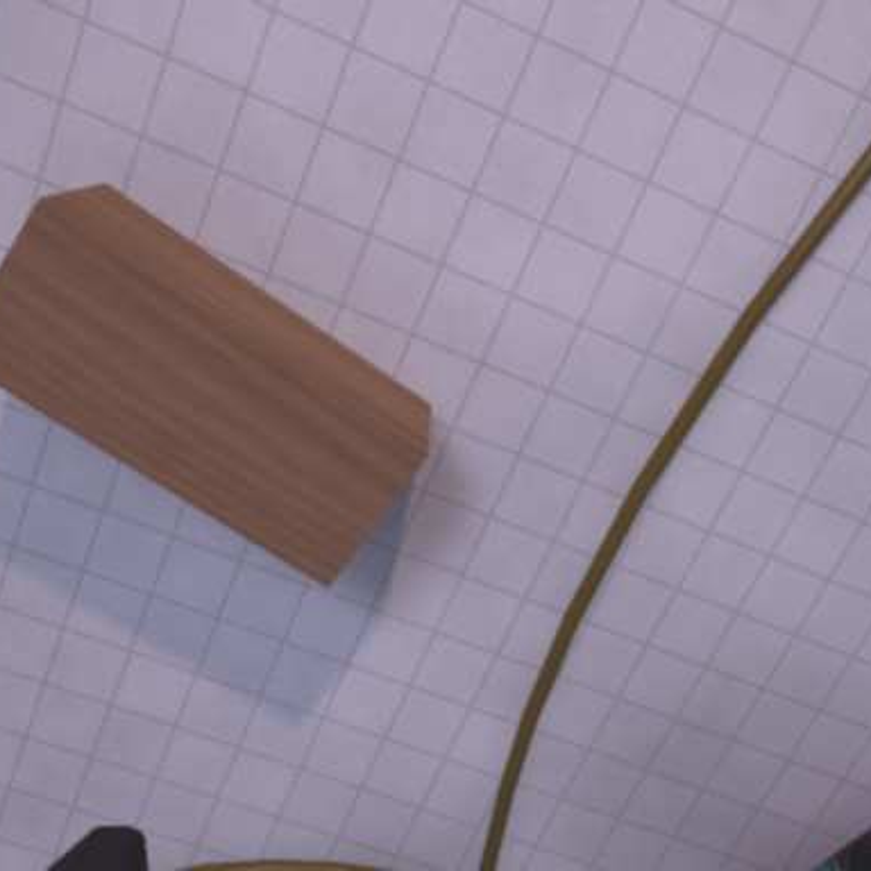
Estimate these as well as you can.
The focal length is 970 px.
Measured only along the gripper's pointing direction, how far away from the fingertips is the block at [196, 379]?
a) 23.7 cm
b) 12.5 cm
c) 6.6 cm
c)

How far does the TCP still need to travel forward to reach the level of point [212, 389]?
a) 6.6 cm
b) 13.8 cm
a)

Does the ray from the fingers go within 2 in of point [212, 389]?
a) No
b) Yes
a)

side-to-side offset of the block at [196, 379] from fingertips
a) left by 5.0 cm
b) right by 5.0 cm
a)

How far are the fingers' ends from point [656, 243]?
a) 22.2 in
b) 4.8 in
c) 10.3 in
b)

